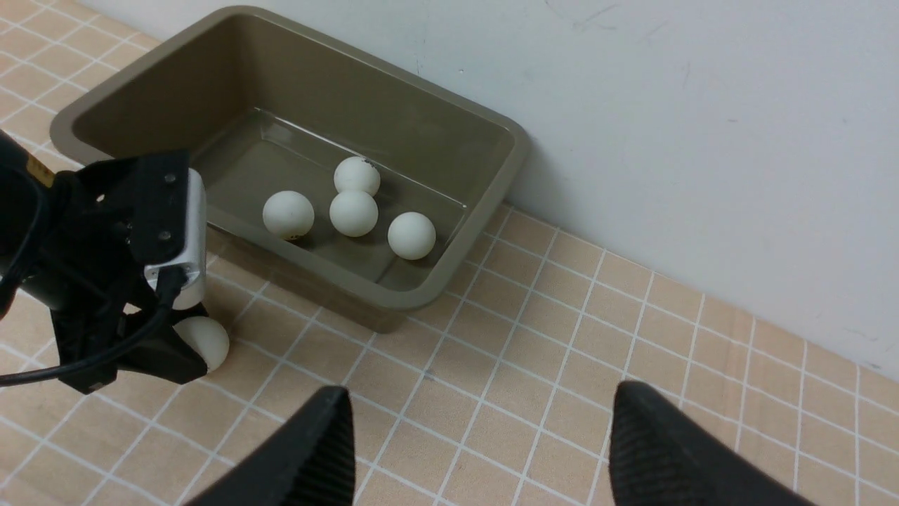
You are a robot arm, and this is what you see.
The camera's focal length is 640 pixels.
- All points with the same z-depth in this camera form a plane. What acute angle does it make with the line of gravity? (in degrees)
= 49
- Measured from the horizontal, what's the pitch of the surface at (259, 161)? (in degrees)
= 1
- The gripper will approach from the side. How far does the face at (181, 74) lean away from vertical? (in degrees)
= 11
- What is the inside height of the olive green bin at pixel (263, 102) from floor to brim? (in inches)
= 3.6
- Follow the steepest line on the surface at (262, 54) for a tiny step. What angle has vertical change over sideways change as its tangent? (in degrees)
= 85
